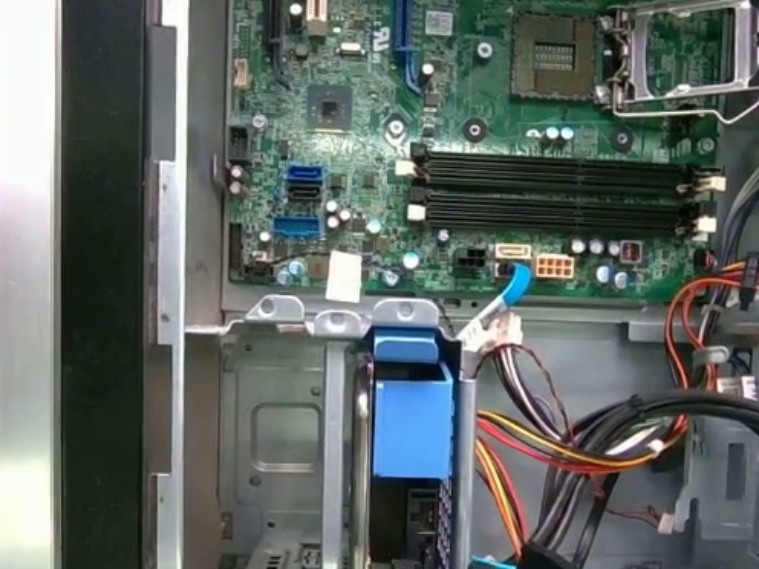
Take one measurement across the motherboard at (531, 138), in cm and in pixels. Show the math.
True size ≈ 24.7 cm
Opposite edges: (228, 130), (716, 143)
Size in pixels = √((716 − 228)² + (143 − 130)²) = 488 px
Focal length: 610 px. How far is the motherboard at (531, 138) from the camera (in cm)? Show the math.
Distance = focal length × true size / size in pixels = 610 × 24.7 / 488 = 30.9 cm
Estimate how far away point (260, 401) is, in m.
0.321
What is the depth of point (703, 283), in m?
0.291
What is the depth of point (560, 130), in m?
0.308
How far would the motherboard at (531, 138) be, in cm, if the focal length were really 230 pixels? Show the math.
Distance = focal length × true size / size in pixels = 230 × 24.7 / 488 = 11.6 cm
